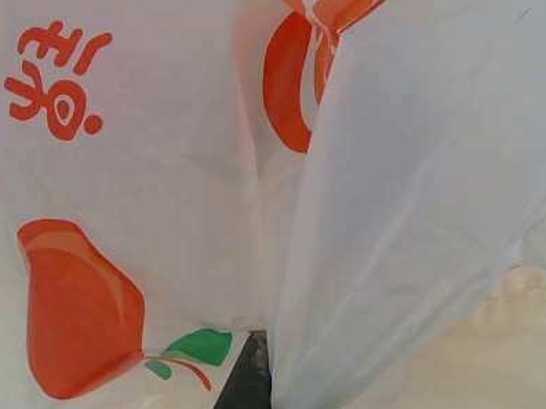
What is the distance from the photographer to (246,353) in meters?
0.084

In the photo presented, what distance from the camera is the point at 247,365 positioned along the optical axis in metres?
0.080

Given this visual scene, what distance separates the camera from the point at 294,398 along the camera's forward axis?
0.070 meters

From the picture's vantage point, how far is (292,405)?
68mm

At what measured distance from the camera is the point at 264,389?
0.073 m

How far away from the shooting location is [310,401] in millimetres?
69
